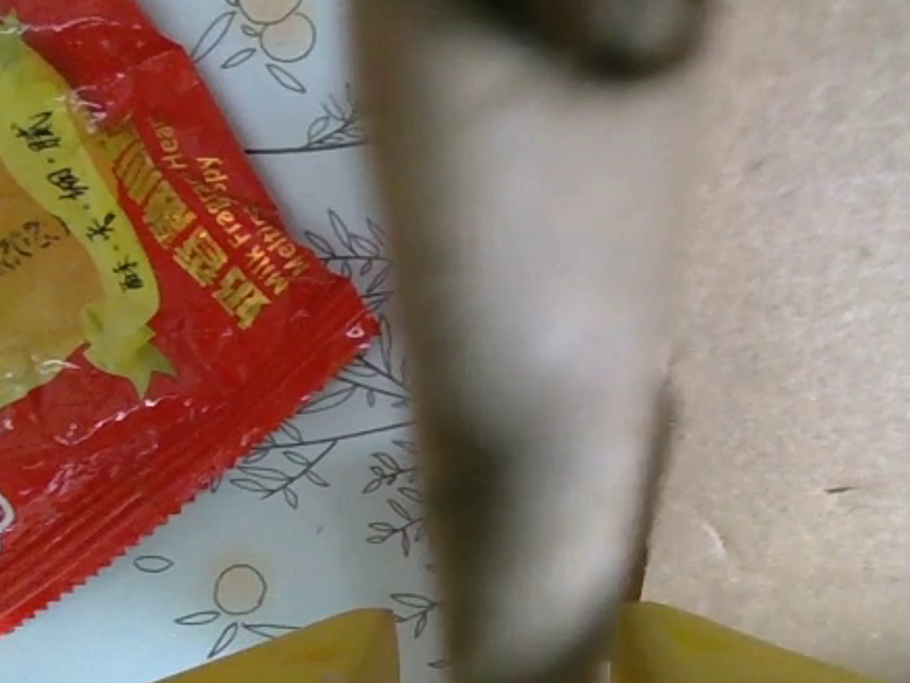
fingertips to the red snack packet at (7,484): 3.0 inches.
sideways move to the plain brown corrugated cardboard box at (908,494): Right 2.5 inches.
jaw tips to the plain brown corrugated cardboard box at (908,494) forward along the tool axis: 1.3 inches.
